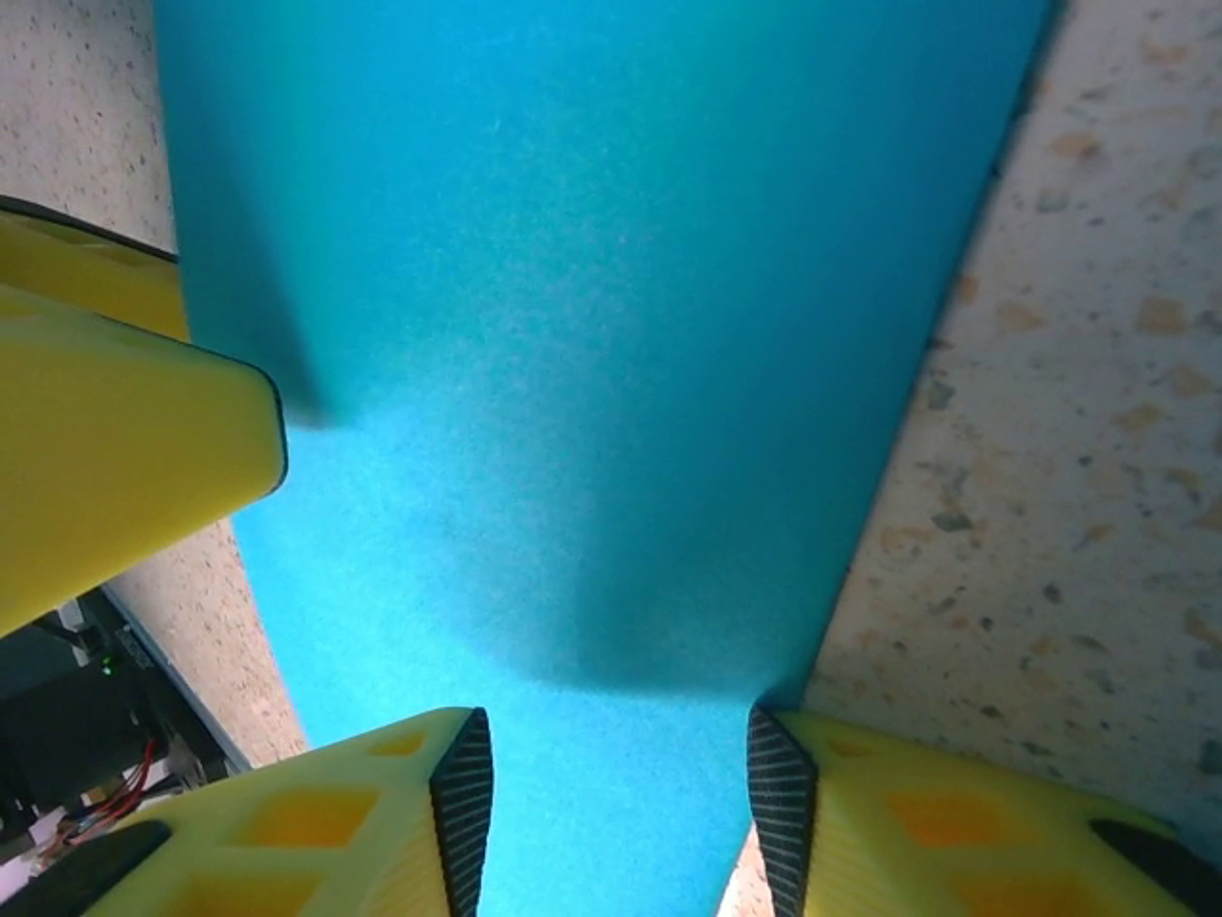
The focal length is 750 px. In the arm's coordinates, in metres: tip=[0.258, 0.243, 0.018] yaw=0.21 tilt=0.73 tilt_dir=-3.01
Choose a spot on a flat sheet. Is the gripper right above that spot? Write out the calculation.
Flat sheet: pixel (573, 344)
Spot straight below the gripper: (668, 707)
Offset right in the picture ≈ -0.013 m
Offset up in the picture ≈ 0.047 m
Picture right, in the arm's axes = (cos(yaw), sin(yaw)) = (cos(0.21), sin(0.21)) = (0.978, 0.208)
Picture up, in the arm's axes = (-sin(yaw), cos(yaw)) = (-0.208, 0.978)
Move = offset right × picture right + offset up × picture up = -0.013 × (0.978, 0.208) + 0.047 × (-0.208, 0.978) = (-0.022, 0.043) m
Target = tip + move = (0.258, 0.243) + (-0.022, 0.043) = (0.236, 0.286) m
Distance to move = √((-0.022)² + 0.043²) = 0.048 m
Lined up (within 0.02 m)? 0.048 ≥ 0.02, so no
